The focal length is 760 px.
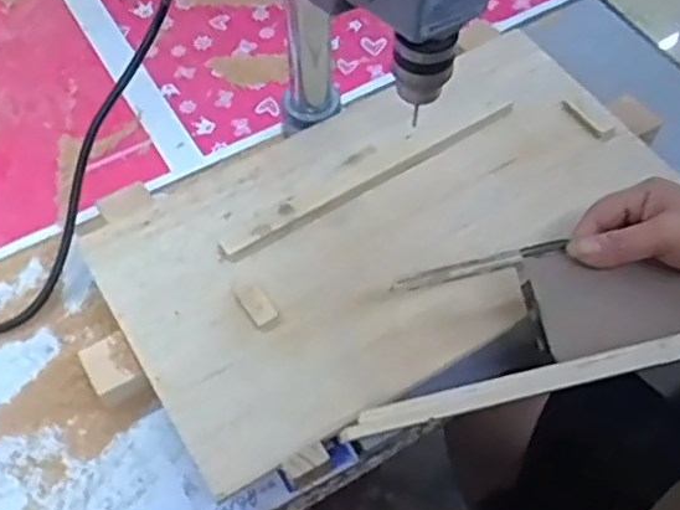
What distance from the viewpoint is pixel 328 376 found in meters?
0.473

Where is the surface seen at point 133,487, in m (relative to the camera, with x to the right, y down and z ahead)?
(-0.128, 0.143, 0.459)

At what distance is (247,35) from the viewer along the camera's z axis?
2.209 feet

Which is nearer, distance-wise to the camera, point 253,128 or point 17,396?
point 17,396

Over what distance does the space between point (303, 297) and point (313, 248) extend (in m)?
0.039

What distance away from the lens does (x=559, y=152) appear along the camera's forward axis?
1.856 ft

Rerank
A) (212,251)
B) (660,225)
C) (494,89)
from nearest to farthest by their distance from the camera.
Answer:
(660,225) → (212,251) → (494,89)

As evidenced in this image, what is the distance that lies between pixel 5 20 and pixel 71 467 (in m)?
0.417

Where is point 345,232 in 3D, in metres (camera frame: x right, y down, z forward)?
(0.004, -0.015, 0.530)

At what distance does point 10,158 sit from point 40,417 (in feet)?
0.747

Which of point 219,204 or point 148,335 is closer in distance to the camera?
point 148,335

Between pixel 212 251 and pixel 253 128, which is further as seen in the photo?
pixel 253 128

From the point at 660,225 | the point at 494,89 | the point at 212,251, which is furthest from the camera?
the point at 494,89

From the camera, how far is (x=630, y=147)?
1.894 feet

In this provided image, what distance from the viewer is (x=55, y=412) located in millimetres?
483

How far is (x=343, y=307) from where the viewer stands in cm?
50.1

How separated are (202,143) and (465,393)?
1.028 ft

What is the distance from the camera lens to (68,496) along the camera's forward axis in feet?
1.493

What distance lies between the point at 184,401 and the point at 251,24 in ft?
1.208

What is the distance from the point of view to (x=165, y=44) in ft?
2.195

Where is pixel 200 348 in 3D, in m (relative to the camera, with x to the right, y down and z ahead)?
(-0.089, 0.059, 0.478)

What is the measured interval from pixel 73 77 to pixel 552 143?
39.1 centimetres

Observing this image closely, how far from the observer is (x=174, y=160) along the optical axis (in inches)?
23.55
